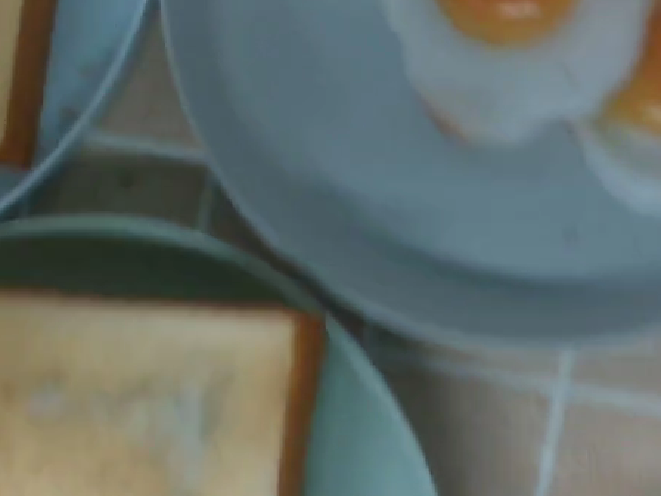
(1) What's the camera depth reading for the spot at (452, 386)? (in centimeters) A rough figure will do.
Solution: about 32 centimetres
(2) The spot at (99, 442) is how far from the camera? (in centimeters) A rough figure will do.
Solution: about 30 centimetres
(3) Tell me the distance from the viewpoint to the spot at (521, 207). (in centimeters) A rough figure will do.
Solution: about 32 centimetres
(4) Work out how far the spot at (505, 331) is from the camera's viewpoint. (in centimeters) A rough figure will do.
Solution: about 30 centimetres
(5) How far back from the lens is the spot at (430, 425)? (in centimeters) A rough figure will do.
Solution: about 32 centimetres
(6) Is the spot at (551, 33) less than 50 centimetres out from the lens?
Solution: yes
